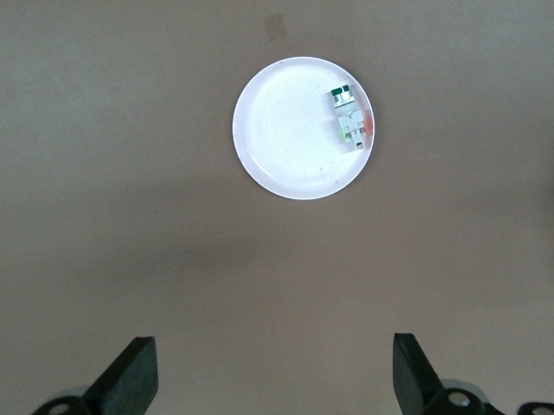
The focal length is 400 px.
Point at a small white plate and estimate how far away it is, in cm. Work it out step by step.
Pixel: (291, 147)
Edges: (303, 57), (303, 199)
Size in the image = 199 - 57 = 142 px
Real size ≈ 18.7 cm
Distance = focal length × real size / size in the image = 400 × 18.7 / 142 = 52.7 cm
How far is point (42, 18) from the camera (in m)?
0.510
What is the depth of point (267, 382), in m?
0.631
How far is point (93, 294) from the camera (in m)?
0.601
